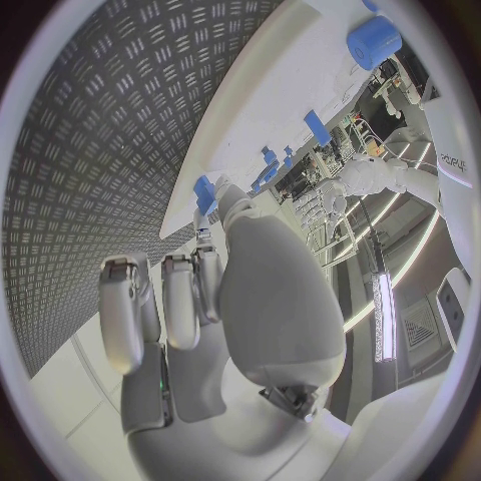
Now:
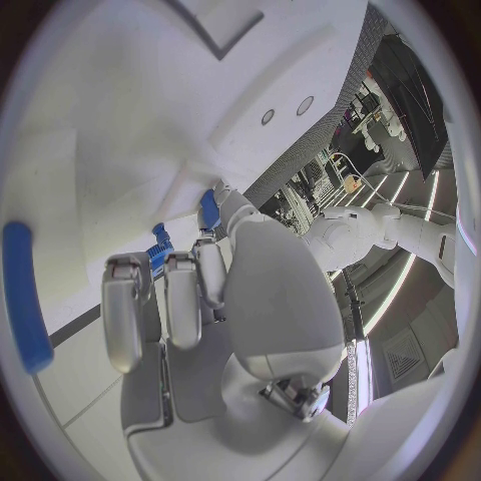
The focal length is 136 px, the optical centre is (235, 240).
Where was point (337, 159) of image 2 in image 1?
[358, 123]
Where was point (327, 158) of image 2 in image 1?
[348, 122]
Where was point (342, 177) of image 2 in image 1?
[364, 142]
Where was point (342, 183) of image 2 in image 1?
[364, 148]
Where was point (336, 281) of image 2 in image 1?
[358, 245]
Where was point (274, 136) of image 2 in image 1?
[331, 111]
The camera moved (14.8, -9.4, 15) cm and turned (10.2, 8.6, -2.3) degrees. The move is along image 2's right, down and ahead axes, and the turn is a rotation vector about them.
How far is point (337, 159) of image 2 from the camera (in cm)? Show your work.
In image 1: (358, 123)
Lens distortion: too large to triangulate
Estimated depth ≈ 279.8 cm
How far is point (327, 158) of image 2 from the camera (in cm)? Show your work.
In image 1: (348, 122)
Lens distortion: too large to triangulate
Estimated depth ≈ 284.3 cm
